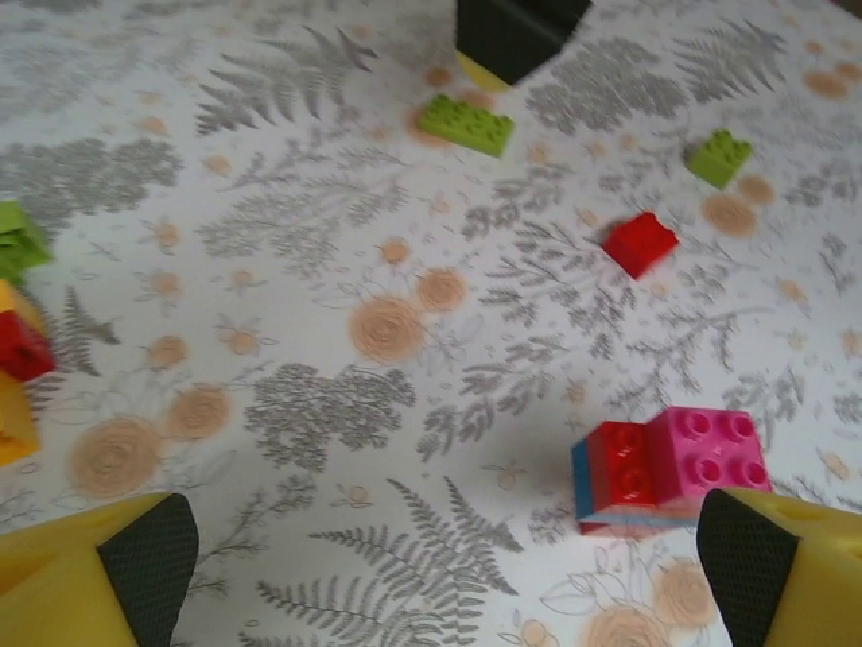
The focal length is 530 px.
- estimated depth of the pink brick at (x=705, y=450): 0.178 metres
- the red two-by-two brick at (x=639, y=243) grasp width: 0.036 metres
- dist the red two-by-two brick at (x=639, y=243) to the pink brick at (x=705, y=450): 0.178 metres
